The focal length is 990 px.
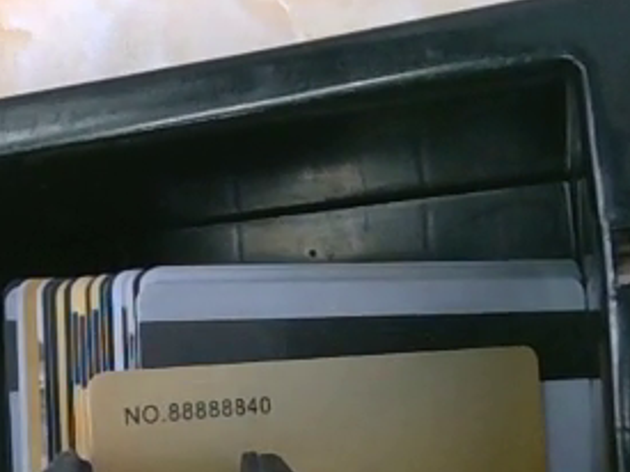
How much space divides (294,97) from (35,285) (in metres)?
0.053

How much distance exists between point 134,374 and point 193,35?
117 millimetres

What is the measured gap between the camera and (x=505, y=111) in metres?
0.150

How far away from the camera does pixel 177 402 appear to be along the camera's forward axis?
0.136 m

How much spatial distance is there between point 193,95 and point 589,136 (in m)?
0.054

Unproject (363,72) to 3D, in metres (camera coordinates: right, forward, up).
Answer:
(0.006, 0.139, 0.022)

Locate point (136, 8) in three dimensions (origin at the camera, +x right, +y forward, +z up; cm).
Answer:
(-4.3, 23.6, 5.3)

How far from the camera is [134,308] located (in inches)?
5.88

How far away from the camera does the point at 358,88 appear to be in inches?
5.50

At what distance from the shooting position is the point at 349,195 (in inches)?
6.91

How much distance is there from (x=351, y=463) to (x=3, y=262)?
0.226ft

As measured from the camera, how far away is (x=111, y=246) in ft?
0.594

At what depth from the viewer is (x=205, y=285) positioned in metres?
0.151

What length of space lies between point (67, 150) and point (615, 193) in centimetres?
7.8

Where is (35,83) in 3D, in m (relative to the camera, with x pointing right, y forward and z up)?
(-0.069, 0.240, 0.037)

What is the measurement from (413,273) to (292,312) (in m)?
0.020

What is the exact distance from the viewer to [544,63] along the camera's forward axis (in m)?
0.134

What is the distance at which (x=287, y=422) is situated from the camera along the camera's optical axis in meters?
0.140
